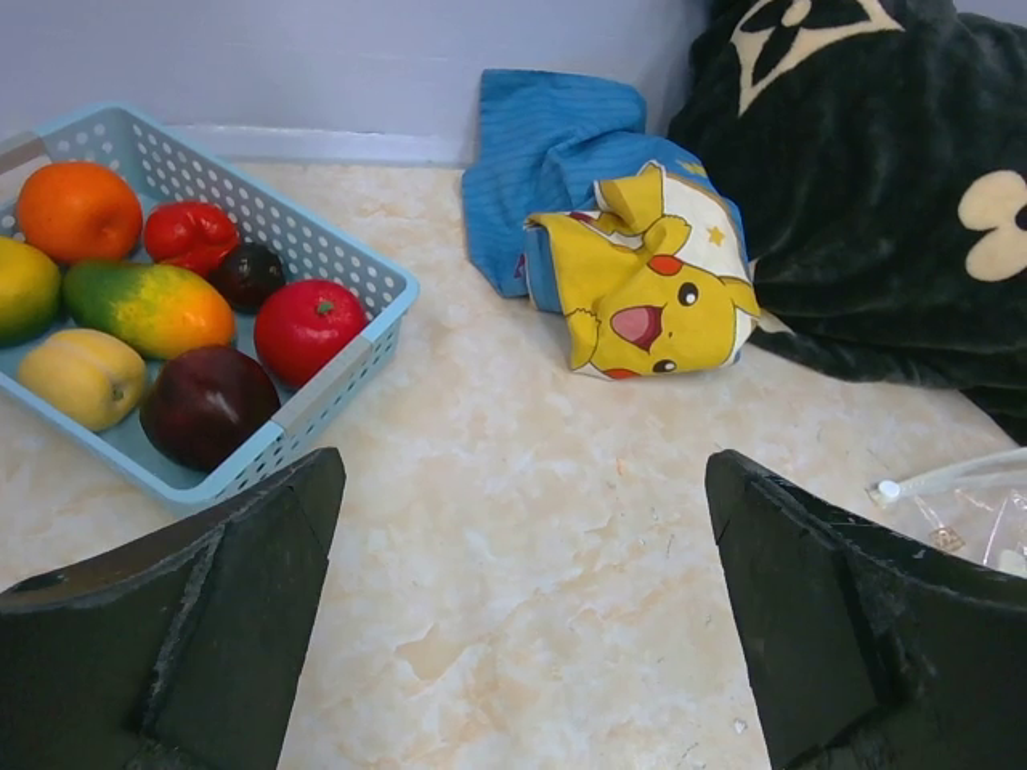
Compared with the food, which side is the yellow cartoon plush on in the image, left or right?
Right
At a 4.1 cm opening, is the food narrow enough for the gripper fingers? Answer yes or no.
No
